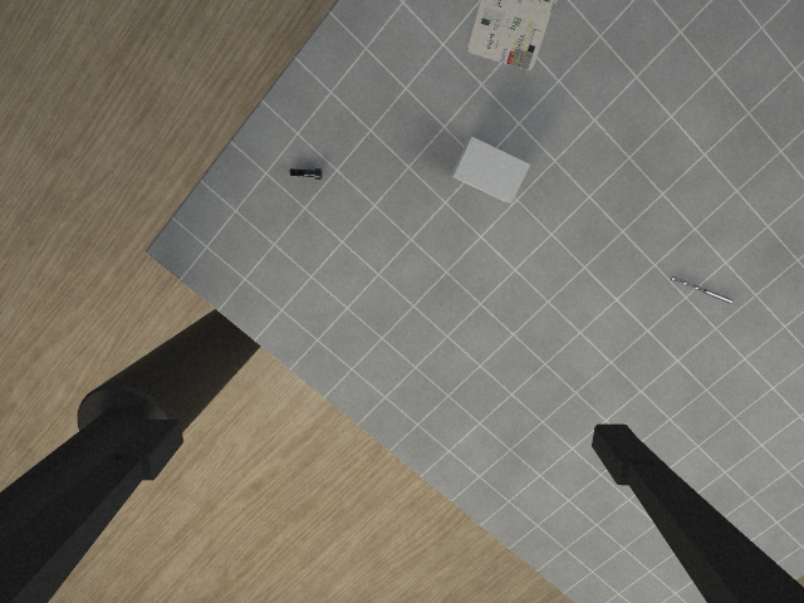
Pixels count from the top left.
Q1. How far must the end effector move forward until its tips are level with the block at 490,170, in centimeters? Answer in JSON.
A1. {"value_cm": 26.2}

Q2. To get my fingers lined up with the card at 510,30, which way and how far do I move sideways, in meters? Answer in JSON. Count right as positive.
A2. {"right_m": 0.088}

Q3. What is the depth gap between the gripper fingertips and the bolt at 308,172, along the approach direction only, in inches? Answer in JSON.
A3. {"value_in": 11.4}

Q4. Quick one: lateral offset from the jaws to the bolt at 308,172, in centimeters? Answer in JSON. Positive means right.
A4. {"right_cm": -7.4}

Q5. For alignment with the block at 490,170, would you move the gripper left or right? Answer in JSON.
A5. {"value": "right"}

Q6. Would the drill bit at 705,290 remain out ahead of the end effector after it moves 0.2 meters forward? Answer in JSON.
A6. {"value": true}

